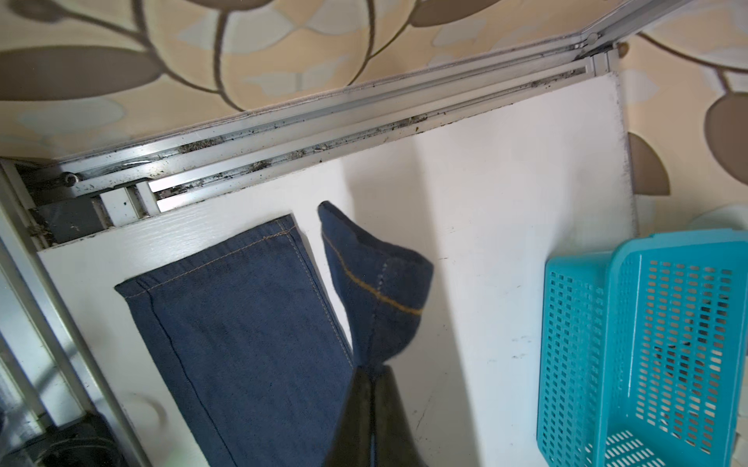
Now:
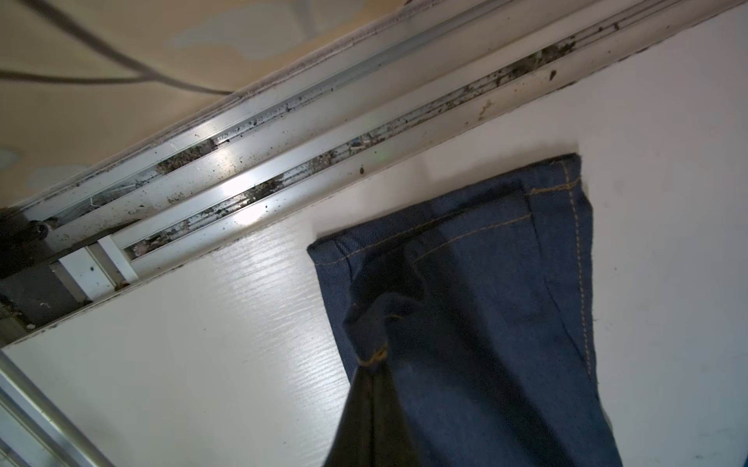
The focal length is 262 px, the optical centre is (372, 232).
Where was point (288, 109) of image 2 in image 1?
[275, 126]
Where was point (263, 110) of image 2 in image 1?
[259, 125]
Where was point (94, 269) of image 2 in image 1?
[126, 203]
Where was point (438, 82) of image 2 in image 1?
[362, 123]
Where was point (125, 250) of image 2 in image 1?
[154, 193]
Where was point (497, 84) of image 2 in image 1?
[392, 129]
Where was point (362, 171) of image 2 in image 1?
[321, 161]
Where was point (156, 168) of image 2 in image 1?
[178, 148]
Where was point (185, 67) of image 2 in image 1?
[235, 91]
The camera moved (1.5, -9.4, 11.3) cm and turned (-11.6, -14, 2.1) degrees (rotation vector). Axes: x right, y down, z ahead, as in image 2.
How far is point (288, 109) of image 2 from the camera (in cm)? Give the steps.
Same point in image 1: (275, 126)
Lens distortion: small, but non-square pixels can throw off triangulation
Estimated depth ≈ 18.1 cm
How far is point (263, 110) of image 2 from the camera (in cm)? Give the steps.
Same point in image 1: (259, 125)
Lens distortion: small, but non-square pixels can throw off triangulation
Estimated depth ≈ 18.0 cm
